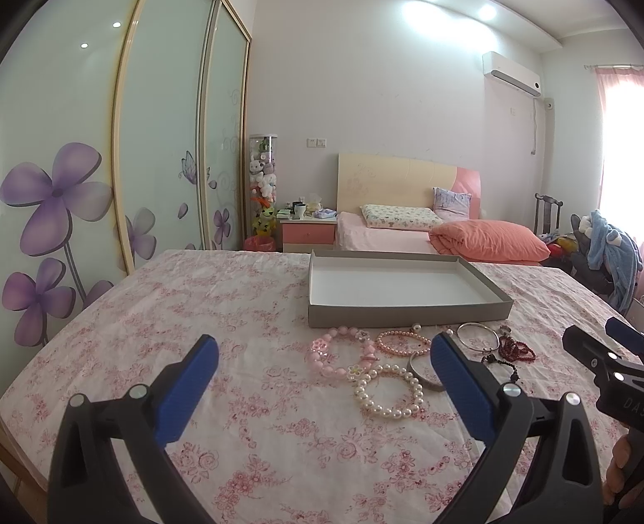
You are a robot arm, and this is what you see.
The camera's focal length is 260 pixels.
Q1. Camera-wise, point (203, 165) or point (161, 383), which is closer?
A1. Point (161, 383).

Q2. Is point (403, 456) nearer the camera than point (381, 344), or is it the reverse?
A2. Point (403, 456).

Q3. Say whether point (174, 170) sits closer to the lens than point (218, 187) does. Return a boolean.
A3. True

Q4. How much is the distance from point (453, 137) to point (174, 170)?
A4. Roughly 2447 millimetres.

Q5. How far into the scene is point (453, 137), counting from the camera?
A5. Roughly 2116 millimetres.

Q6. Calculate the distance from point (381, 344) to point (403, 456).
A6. Roughly 147 millimetres.

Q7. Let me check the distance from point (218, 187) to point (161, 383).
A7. Roughly 1889 millimetres.

